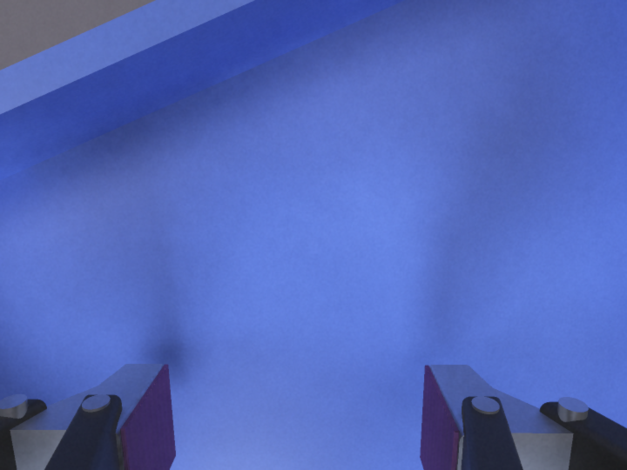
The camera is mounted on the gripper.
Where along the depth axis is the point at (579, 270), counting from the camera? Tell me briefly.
The camera is separated from the point at (579, 270) by 11.3 centimetres.
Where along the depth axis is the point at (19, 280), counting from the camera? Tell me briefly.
The camera is separated from the point at (19, 280) by 10.5 centimetres.
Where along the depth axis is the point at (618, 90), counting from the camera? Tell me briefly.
The camera is separated from the point at (618, 90) by 10.5 centimetres.
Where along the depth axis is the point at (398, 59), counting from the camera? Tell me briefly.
The camera is separated from the point at (398, 59) by 10.1 centimetres.
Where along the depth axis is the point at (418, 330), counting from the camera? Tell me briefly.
The camera is separated from the point at (418, 330) by 11.3 centimetres.
